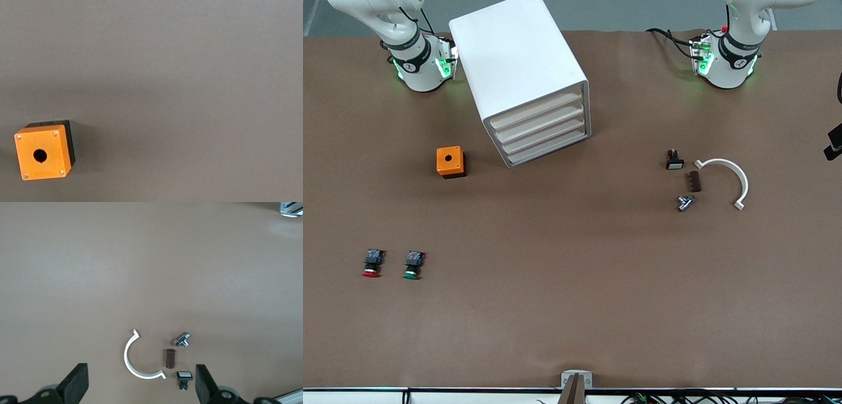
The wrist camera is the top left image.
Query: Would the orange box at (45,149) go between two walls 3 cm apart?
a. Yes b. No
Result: b.
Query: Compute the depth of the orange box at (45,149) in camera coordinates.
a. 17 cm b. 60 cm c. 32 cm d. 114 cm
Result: b.
